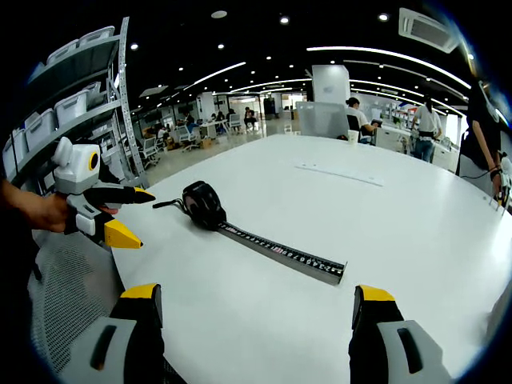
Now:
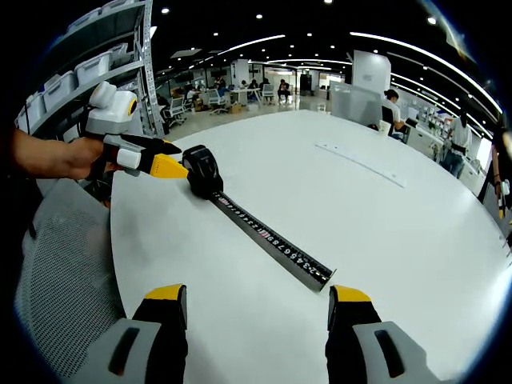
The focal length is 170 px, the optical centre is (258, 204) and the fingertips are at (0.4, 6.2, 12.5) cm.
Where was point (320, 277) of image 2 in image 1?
[336, 272]
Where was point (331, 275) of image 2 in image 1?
[344, 268]
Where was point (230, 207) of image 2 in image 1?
[239, 234]
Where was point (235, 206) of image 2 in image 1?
[243, 232]
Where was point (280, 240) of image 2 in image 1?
[293, 252]
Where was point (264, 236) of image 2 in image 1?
[278, 252]
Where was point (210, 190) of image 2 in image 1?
[215, 222]
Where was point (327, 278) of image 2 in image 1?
[341, 270]
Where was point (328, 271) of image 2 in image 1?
[340, 266]
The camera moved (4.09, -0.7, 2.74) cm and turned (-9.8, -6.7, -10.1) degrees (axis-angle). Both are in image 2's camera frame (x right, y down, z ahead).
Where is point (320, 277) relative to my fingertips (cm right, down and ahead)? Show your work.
Same point in image 1: (336, 272)
Lens distortion: too large to triangulate
Depth by eye ≈ 16.6 cm
Right of the camera ≈ 6.9 cm
Down from the camera ≈ 8.1 cm
Offset = (right, down, depth) − fingertips = (6.9, 8.1, 16.6) − (0.4, 6.2, 12.5) = (6.5, 1.9, 4.1) cm
Between the fingers? no
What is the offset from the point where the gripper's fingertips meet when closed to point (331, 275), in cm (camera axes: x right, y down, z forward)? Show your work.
Same point in image 1: (344, 268)
Lens distortion: too large to triangulate
Depth by eye ≈ 16.9 cm
Right of the camera ≈ 8.4 cm
Down from the camera ≈ 8.1 cm
Offset = (right, down, depth) − fingertips = (8.4, 8.1, 16.9) − (0.4, 6.2, 12.5) = (8.0, 1.9, 4.4) cm
Between the fingers? no
